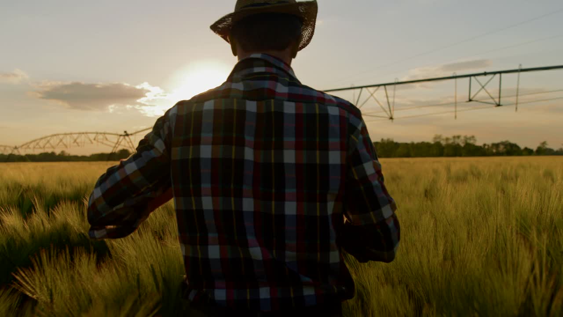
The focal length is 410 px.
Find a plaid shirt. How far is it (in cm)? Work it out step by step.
Location: (259, 189)
Edges: (108, 169), (394, 214)
Size in pixels = √((394 − 108)² + (214 − 169)²) = 290 px
Real size ≈ 72.0 cm
Depth = focal length × real size ÷ size in pixels = 410 × 72.0 ÷ 290 = 101.8 cm
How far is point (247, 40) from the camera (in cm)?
110.4
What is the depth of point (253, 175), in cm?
100.2
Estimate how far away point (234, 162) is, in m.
0.997
